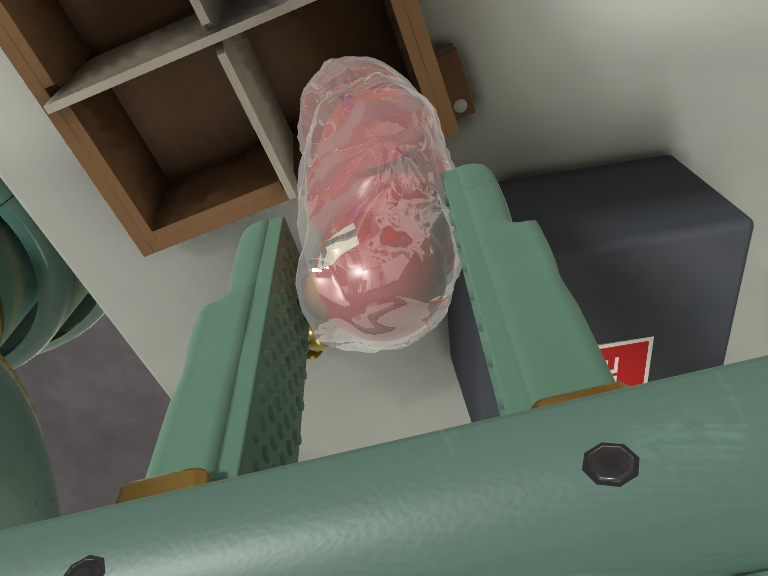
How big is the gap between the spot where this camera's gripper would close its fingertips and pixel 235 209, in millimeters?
130

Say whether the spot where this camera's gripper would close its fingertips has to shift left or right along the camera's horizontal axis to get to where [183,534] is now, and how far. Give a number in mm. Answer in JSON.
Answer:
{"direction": "left", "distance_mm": 17}

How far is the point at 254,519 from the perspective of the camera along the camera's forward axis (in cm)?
6.4

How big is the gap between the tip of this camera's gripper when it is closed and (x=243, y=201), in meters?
0.128

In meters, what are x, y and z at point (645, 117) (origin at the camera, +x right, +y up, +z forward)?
(0.126, 0.082, 0.325)

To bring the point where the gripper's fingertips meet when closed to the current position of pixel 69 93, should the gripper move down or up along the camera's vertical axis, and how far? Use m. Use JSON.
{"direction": "up", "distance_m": 0.053}

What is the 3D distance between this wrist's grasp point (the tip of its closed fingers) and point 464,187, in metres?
0.027

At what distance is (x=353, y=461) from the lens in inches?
2.62

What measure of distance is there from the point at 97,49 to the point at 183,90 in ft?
0.119

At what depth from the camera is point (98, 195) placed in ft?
1.028

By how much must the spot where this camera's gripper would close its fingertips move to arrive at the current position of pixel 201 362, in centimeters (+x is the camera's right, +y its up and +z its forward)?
(-2.8, -2.5, -4.2)

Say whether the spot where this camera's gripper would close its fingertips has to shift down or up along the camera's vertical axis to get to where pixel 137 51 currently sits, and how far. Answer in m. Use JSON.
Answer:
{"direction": "up", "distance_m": 0.074}

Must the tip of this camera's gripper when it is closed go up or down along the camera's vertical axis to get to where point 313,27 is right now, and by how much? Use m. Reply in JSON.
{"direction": "up", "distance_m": 0.096}

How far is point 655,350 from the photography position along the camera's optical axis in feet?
1.005

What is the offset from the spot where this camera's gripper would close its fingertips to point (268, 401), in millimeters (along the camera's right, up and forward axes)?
(-16, -31, -45)

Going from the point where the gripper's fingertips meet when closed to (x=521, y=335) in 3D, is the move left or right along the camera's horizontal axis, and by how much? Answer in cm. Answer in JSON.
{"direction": "right", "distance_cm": 2.1}

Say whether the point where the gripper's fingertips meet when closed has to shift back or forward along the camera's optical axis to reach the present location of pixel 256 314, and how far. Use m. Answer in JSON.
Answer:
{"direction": "back", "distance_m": 0.034}

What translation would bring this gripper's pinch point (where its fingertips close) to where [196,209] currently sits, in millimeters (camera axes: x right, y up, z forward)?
(-73, 19, 119)

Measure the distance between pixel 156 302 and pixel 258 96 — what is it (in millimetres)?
143

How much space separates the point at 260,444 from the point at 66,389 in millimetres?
1425
